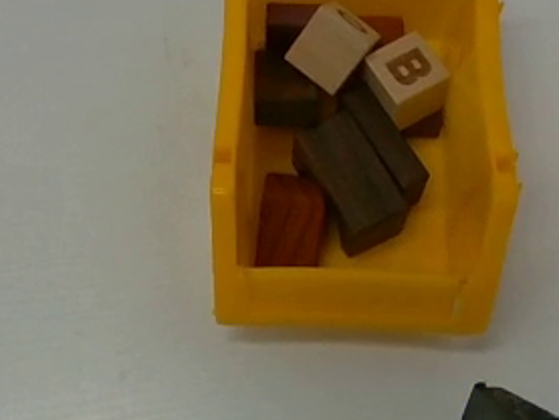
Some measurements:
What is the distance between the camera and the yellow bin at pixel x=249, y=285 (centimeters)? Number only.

33.7

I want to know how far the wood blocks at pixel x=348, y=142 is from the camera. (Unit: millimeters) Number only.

377

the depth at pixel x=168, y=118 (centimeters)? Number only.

41.8

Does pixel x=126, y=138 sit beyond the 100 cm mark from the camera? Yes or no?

no

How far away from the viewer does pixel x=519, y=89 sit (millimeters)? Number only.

428

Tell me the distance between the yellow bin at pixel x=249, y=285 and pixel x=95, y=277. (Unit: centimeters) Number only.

8.8

